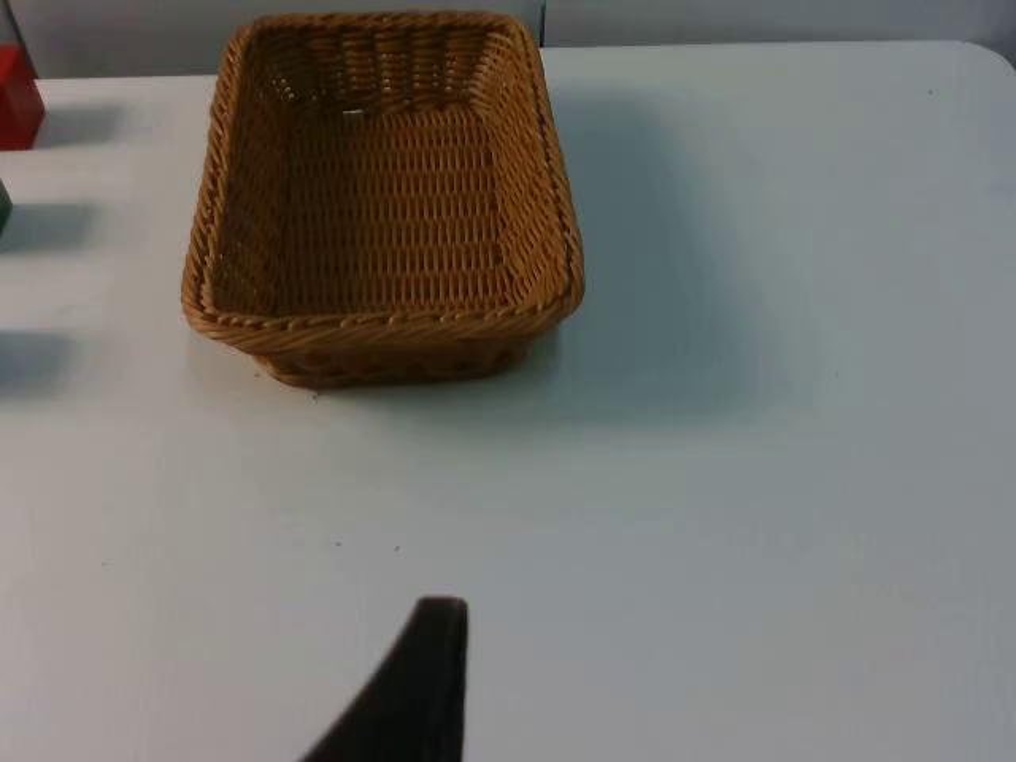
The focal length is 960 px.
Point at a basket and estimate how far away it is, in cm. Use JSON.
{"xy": [386, 234], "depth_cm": 59.2}
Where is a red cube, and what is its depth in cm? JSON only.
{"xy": [26, 118], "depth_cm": 64.9}
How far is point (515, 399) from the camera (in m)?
0.513
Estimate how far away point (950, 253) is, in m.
0.594
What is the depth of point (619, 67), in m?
0.730
